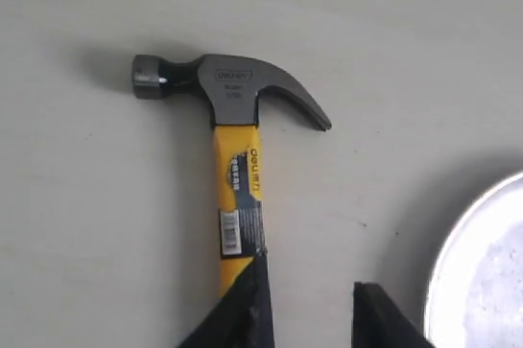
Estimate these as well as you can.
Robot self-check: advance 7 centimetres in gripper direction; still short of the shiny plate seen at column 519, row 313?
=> Yes
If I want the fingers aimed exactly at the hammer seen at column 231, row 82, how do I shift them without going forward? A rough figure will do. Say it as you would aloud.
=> Left four centimetres, up four centimetres
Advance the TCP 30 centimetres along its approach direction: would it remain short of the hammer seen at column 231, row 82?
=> No
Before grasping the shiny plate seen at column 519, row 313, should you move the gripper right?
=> Yes
